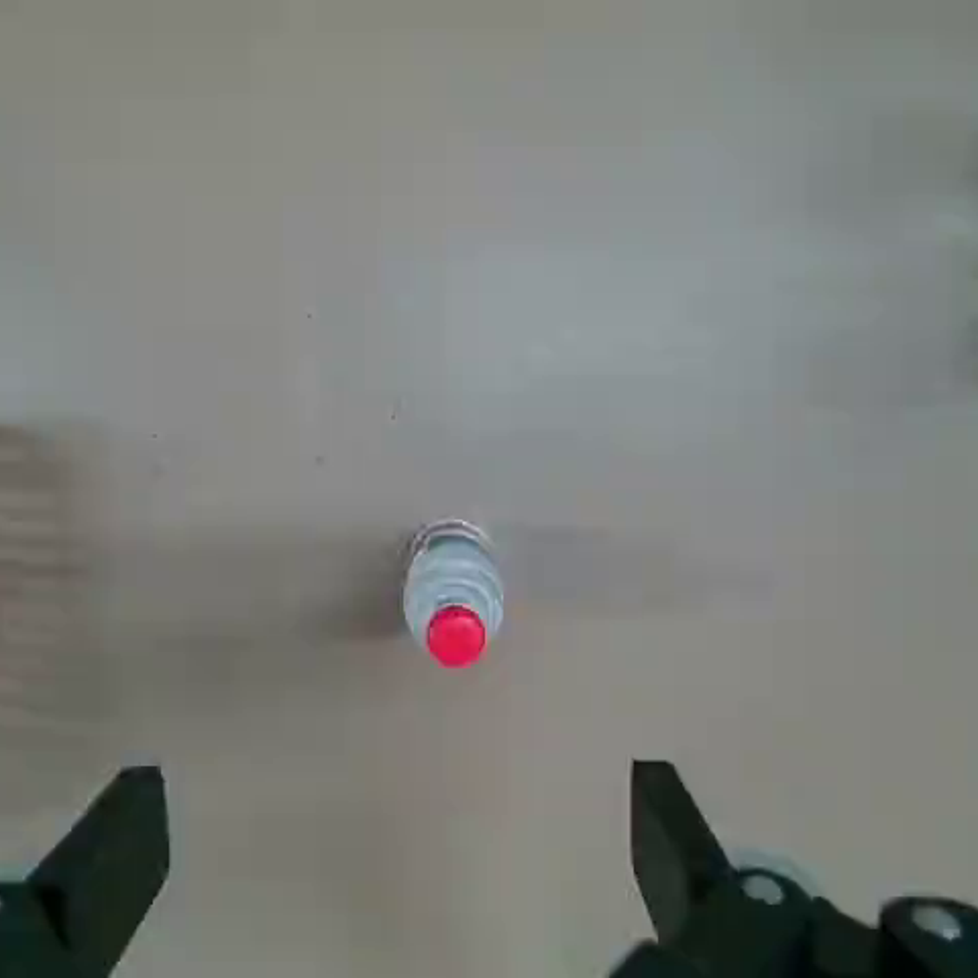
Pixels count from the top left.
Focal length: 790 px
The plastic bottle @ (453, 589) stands 22.4 centimetres high.
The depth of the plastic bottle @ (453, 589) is 45.5 centimetres.
